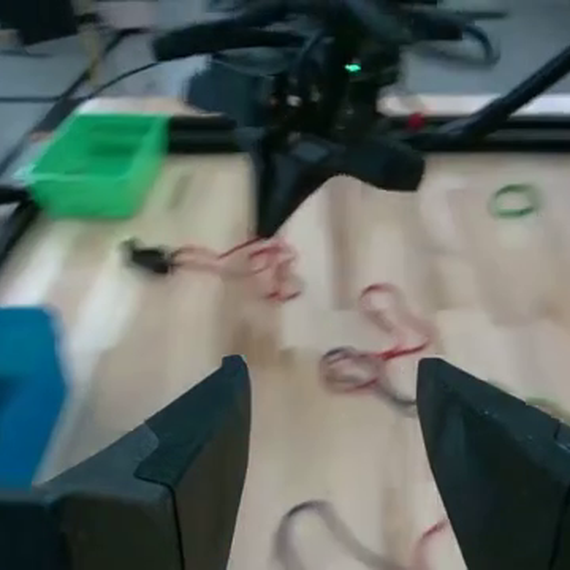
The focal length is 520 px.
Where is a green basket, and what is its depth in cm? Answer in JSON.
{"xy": [100, 143], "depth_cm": 63.5}
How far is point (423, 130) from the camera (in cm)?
64.1
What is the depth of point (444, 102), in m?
0.730
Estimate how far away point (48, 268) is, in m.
0.491
